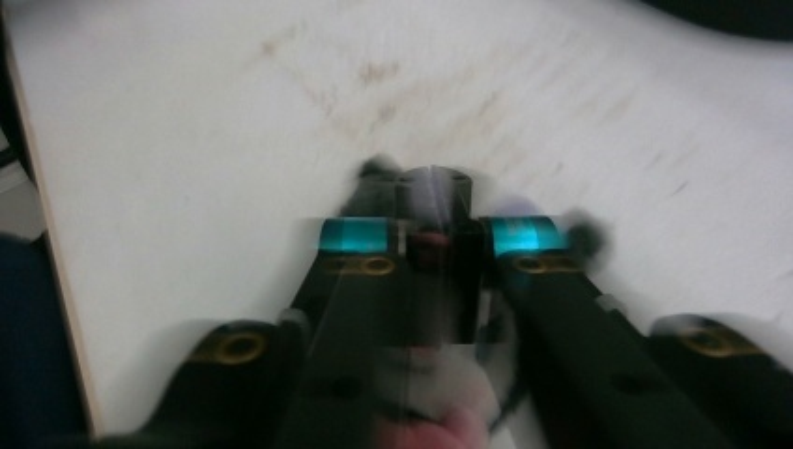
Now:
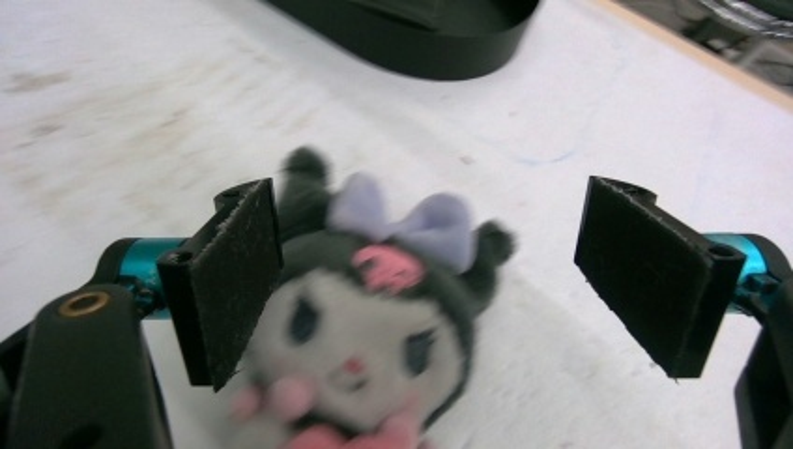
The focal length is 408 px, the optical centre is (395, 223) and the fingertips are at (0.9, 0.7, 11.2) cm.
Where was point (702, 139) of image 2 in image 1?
out of view
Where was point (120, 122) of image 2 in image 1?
[444, 105]
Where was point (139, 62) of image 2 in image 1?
[457, 48]
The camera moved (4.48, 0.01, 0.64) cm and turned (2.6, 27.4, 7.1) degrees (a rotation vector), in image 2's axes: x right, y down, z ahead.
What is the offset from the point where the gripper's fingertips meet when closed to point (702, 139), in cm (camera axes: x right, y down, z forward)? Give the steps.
In image 1: out of view, so can't triangulate
Estimated depth ≈ 25.5 cm
Right of the camera ≈ 19.4 cm
Down from the camera ≈ -5.4 cm
Offset = (right, down, depth) − fingertips = (19.4, -5.4, 25.5) − (0.9, 0.7, 11.2) = (18.5, -6.1, 14.3) cm
Between the fingers? no
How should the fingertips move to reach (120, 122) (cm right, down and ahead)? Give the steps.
In image 1: (444, 105)
Lens distortion: small
Corrected for the turn = (444, 105) rotated by (-2.6, -27.4, -7.1) degrees = (228, 125)
Parallax in x = 228 − 120 = 108 px
Pixels from centre = 228 − 395 = -167 px
Depth = (focal length × move right − pixels from centre × move ahead) ÷ parallax = (408 × 4.48 − (-167) × 0.64) ÷ 108 = (1827.84 − (-106.88)) ÷ 108 = 1934.72 ÷ 108 = 17.9 cm
Right of the camera ≈ -12.2 cm
Down from the camera ≈ -4.5 cm
Offset = (right, down, depth) − fingertips = (-12.2, -4.5, 17.9) − (0.9, 0.7, 11.2) = (-13.1, -5.2, 6.7) cm
Between the fingers? no
